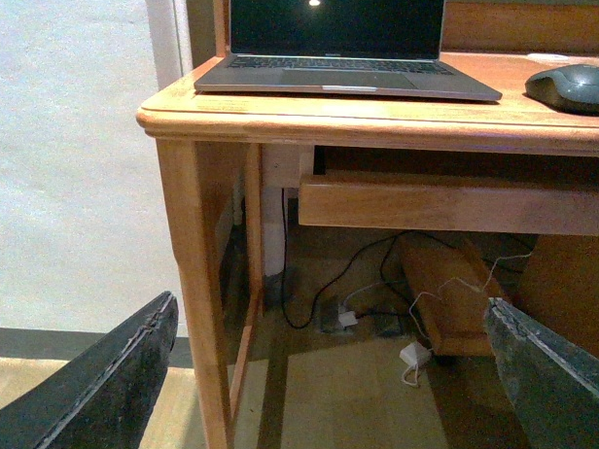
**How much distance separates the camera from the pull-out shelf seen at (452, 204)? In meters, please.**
0.366 m

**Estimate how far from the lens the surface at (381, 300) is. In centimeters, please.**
121.2 cm

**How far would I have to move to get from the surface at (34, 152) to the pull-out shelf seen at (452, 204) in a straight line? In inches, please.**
26.9 in

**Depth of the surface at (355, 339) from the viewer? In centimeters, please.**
108.0 cm

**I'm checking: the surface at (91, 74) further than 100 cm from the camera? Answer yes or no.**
No

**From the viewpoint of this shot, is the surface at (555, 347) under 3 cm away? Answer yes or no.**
No

